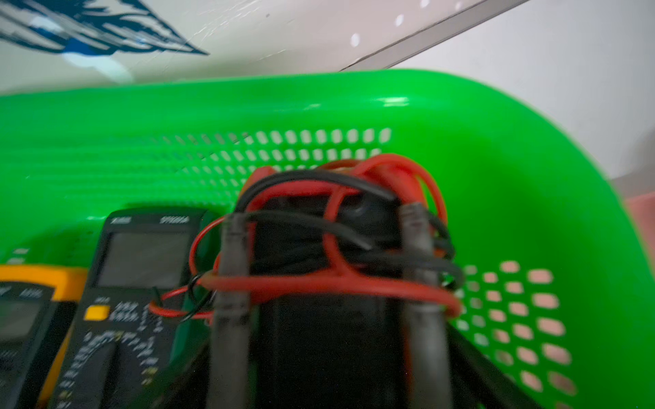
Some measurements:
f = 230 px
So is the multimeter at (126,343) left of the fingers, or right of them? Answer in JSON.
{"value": "left"}
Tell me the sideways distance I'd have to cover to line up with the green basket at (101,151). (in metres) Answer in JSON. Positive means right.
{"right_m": -0.126}
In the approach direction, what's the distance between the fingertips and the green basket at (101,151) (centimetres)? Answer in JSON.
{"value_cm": 6.1}
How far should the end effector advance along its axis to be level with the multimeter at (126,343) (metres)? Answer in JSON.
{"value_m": 0.024}
